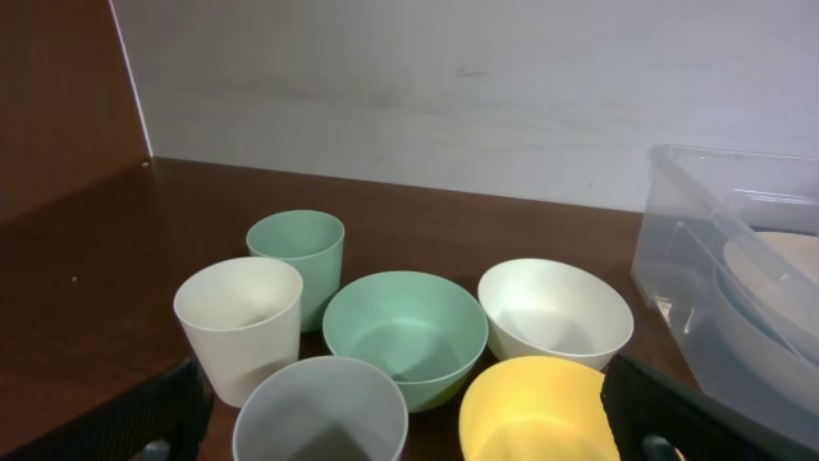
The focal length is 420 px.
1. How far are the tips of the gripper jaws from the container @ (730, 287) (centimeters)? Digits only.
28.4
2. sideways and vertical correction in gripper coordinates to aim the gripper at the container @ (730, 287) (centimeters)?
right 21.6, down 8.4
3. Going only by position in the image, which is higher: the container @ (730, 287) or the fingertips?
the container @ (730, 287)
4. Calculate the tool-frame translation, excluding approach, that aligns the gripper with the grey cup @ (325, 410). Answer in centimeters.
left 4.7, down 11.7
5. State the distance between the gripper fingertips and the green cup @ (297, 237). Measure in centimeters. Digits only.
29.6
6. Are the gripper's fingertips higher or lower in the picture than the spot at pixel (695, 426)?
higher
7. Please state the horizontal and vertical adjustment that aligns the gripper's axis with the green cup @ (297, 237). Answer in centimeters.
left 10.2, down 9.7
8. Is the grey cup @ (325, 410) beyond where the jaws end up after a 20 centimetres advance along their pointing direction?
nope
